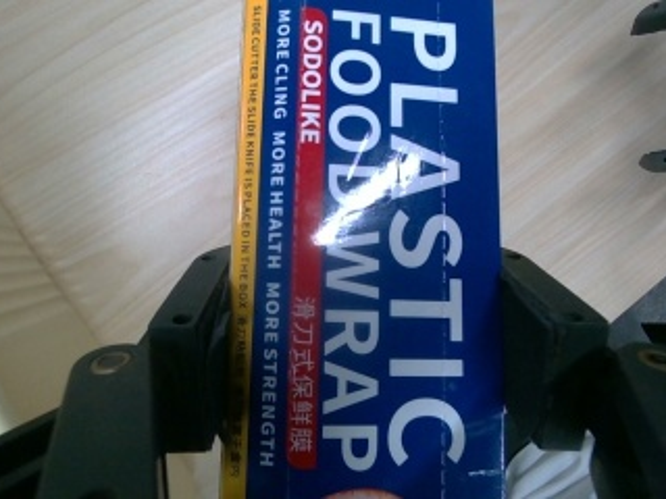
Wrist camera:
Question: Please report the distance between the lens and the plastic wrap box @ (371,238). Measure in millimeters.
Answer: I'd say 91 mm.

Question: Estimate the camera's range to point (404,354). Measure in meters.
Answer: Around 0.088 m.

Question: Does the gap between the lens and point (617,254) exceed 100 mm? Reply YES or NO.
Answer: YES

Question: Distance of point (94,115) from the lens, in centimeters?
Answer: 26.0 cm.

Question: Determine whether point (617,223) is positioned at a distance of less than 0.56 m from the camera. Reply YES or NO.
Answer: YES

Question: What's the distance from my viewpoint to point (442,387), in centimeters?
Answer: It's about 8.8 cm away.

